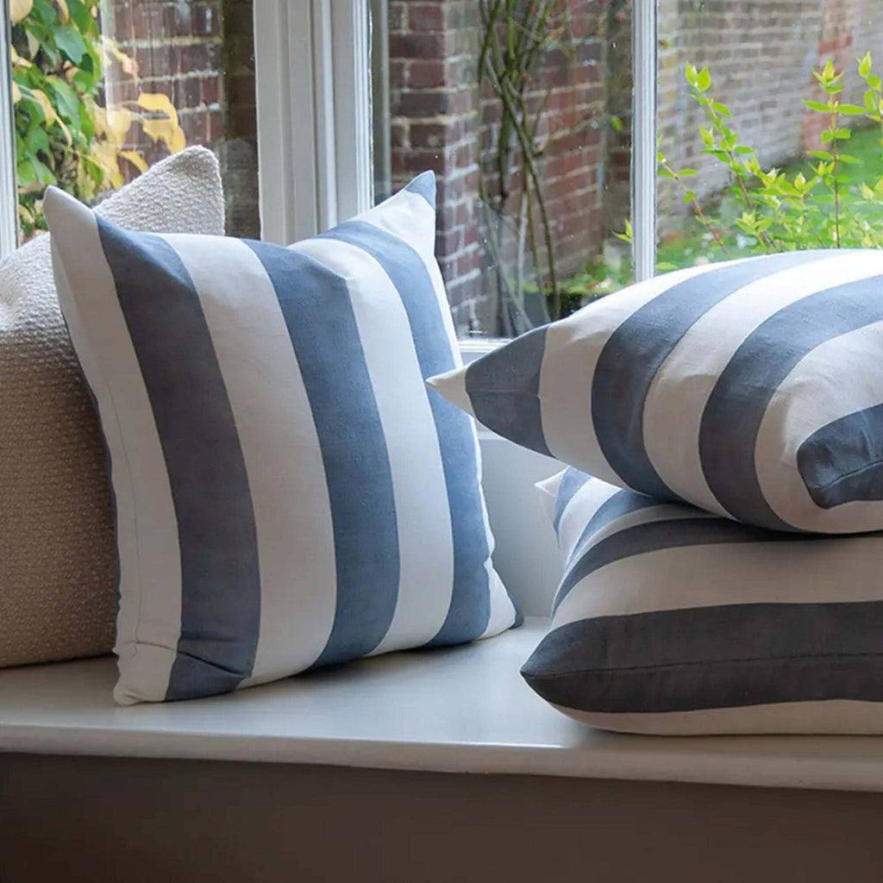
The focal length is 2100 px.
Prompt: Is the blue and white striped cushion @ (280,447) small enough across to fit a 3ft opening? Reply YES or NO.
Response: YES

